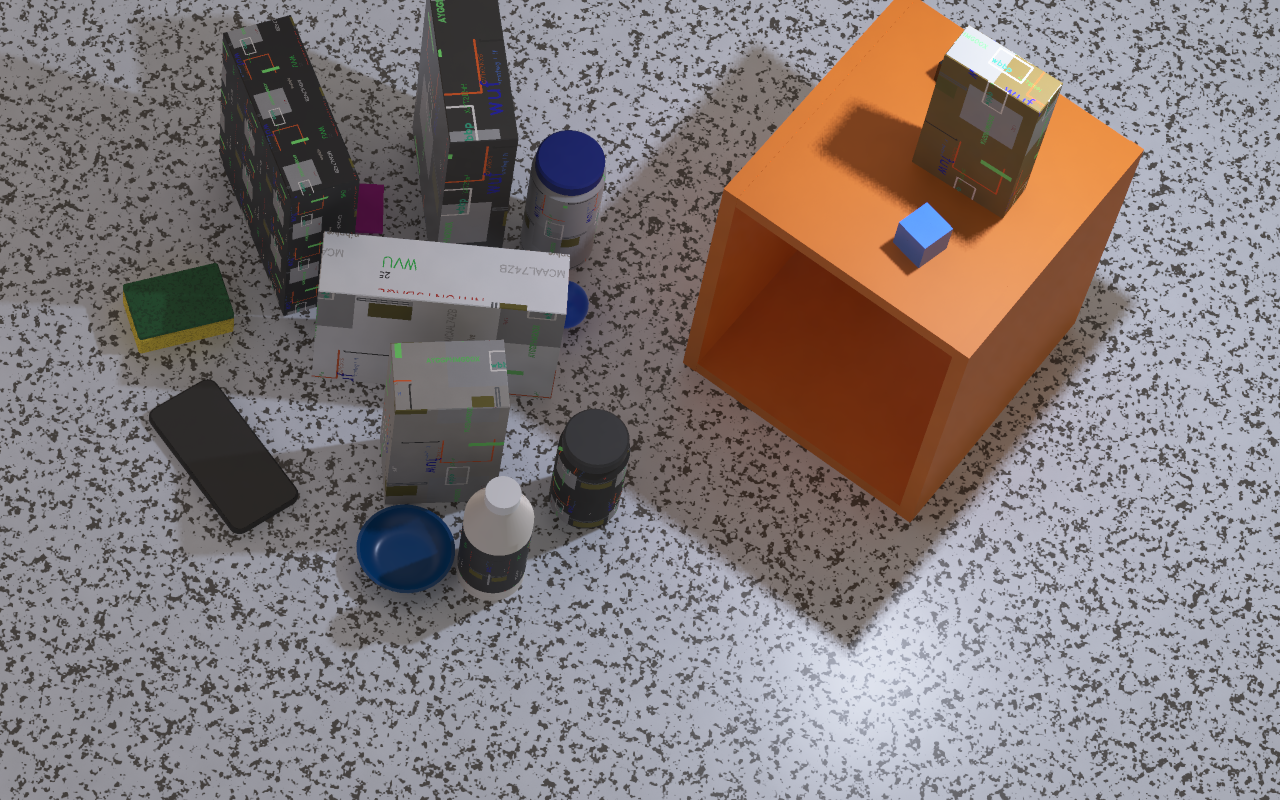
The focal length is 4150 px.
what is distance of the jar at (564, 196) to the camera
11.8 feet

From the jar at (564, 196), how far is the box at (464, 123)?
0.5 feet

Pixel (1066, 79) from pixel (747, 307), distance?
1.3 feet

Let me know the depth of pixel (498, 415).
11.3 feet

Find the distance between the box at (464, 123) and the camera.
11.5 feet

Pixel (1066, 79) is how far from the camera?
12.7 feet

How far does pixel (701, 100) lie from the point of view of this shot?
12.5 feet

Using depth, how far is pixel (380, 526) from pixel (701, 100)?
1.8 feet

